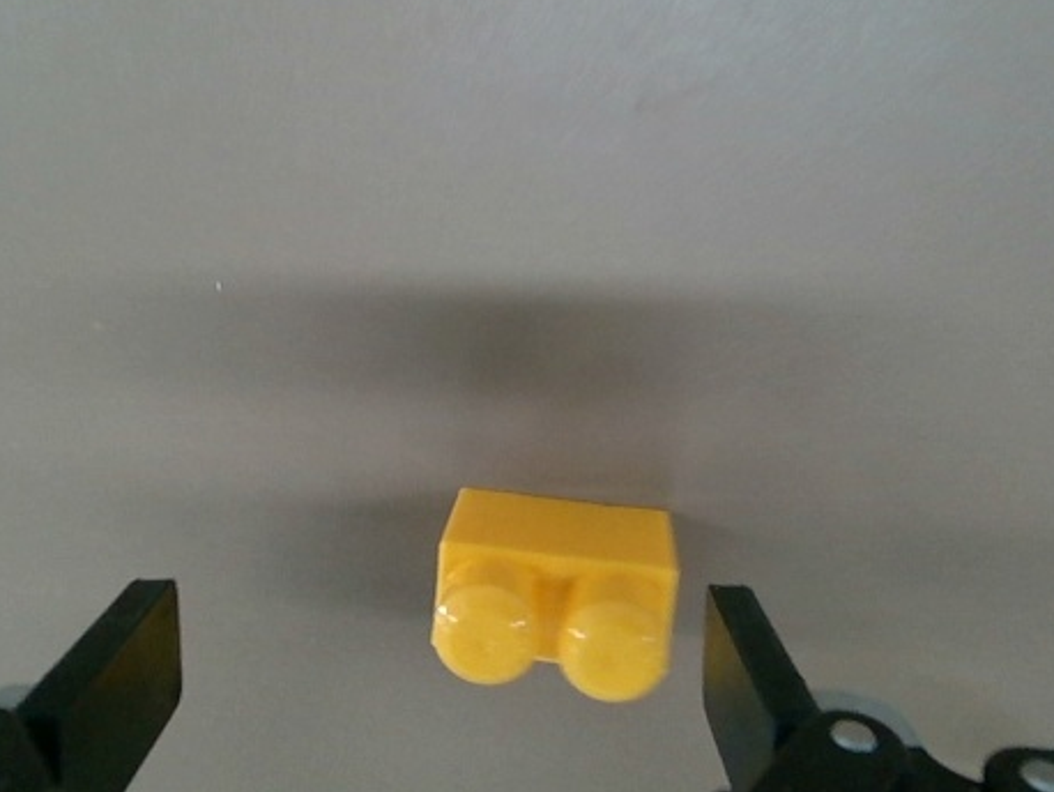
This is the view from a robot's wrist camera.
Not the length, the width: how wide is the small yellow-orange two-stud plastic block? 60 millimeters.
